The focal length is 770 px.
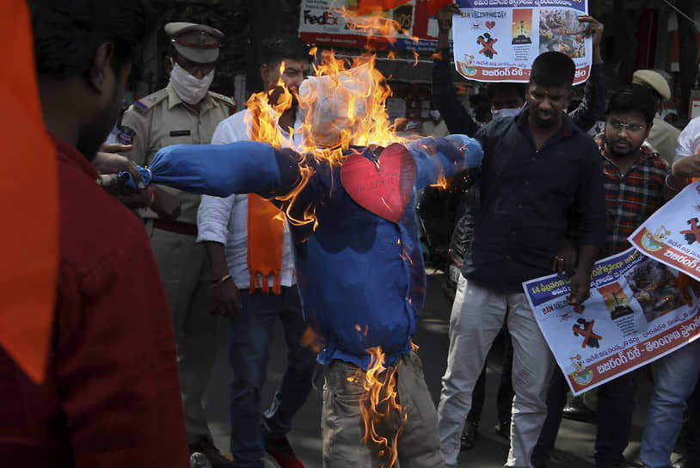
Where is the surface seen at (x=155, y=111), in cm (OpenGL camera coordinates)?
(-110, 69, -435)

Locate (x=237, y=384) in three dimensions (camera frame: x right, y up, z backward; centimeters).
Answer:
(-59, -79, -405)

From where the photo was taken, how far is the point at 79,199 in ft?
3.70

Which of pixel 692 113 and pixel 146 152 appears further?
pixel 692 113

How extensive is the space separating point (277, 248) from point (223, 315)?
17.6 inches

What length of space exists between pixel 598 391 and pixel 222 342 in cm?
357

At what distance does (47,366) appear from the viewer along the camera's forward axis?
1109 mm

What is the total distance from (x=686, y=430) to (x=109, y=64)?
451 cm

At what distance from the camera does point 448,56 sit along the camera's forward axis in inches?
169

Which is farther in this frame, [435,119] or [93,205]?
[435,119]

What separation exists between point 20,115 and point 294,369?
3480 mm

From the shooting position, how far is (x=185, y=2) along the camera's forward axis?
18.5m

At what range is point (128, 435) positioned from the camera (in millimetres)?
1193

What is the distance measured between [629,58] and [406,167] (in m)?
13.3

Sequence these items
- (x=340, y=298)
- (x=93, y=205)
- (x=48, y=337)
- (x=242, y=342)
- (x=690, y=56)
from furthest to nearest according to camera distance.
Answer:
1. (x=690, y=56)
2. (x=242, y=342)
3. (x=340, y=298)
4. (x=93, y=205)
5. (x=48, y=337)

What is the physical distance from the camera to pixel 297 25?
1762 centimetres

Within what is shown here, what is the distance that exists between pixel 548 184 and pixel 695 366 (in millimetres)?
1385

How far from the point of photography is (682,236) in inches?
161

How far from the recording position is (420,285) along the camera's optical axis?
10.1 feet

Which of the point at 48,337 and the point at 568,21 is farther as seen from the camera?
the point at 568,21

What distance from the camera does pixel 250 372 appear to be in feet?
13.2

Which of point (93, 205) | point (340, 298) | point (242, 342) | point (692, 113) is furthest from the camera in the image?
point (692, 113)

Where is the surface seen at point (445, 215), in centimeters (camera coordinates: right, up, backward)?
(120, 23, -967)
